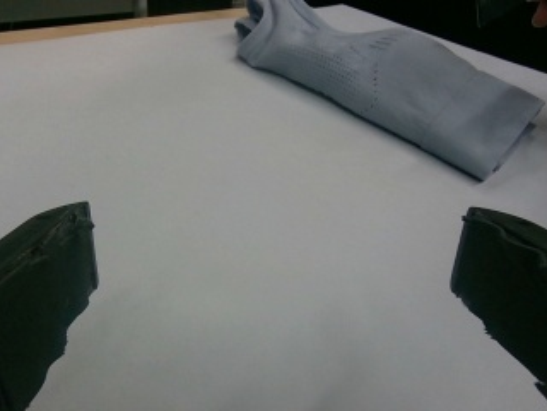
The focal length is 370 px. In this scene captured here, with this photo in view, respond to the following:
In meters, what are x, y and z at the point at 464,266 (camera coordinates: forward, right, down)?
(0.090, 0.044, 0.014)

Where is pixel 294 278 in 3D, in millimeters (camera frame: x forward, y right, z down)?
(190, 10, 37)

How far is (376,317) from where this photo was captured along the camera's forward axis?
0.594 feet

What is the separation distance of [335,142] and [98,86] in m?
0.208

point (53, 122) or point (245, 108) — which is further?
point (245, 108)

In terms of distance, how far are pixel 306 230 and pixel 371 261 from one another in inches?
1.55

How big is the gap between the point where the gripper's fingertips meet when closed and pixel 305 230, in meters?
0.107

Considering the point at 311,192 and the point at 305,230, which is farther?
the point at 311,192

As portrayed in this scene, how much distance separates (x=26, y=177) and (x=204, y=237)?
11.5 centimetres

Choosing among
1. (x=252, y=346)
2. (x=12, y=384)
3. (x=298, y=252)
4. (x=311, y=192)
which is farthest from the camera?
(x=311, y=192)

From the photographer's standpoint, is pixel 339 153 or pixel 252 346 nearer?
pixel 252 346

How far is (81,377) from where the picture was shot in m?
0.133

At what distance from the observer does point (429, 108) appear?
12.25 inches

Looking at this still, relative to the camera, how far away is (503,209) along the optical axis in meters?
0.271

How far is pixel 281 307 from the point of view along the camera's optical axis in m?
0.176

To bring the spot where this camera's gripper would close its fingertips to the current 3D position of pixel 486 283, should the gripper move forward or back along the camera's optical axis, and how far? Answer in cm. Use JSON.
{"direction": "back", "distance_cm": 3.0}

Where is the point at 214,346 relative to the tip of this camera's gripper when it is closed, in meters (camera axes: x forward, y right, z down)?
(0.040, -0.024, 0.052)

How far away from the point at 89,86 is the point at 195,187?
0.161 metres

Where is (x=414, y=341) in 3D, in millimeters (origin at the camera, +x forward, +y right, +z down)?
(175, 64, 62)

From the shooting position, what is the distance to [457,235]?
0.789 ft

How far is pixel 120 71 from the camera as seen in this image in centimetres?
33.7

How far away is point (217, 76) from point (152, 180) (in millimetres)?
178

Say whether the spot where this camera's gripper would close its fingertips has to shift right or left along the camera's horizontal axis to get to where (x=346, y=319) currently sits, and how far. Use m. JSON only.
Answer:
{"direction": "right", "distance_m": 0.035}

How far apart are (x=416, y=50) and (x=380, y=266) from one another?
0.212m

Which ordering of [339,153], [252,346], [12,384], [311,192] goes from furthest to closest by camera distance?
[339,153] > [311,192] > [252,346] > [12,384]

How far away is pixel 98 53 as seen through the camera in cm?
36.0

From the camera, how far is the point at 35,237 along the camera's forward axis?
0.068m
